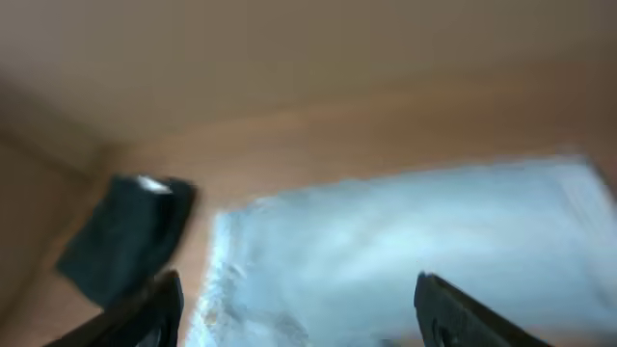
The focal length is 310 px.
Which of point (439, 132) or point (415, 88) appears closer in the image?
point (439, 132)

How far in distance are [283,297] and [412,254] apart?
185 millimetres

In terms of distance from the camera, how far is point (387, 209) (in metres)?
0.440

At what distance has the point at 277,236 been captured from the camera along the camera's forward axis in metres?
0.496

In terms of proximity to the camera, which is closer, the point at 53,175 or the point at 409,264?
the point at 409,264

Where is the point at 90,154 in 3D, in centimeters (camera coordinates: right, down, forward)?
(-61.6, -5.0, 88.6)

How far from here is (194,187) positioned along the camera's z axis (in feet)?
2.125

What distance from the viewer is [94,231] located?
0.646m

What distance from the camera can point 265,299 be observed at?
0.449 metres

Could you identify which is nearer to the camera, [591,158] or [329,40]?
[591,158]

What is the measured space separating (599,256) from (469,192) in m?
0.137

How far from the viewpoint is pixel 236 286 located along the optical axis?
0.481 m

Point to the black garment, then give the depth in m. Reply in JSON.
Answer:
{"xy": [125, 236], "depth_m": 0.594}

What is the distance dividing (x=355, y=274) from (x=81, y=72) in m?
0.675

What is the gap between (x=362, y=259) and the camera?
1.369ft

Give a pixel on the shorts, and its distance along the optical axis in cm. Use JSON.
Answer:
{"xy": [405, 241], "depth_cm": 40.6}

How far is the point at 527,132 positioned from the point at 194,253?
548mm

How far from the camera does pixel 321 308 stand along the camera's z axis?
1.337ft

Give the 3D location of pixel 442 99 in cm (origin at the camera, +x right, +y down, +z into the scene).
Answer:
(21.6, -11.5, 49.4)
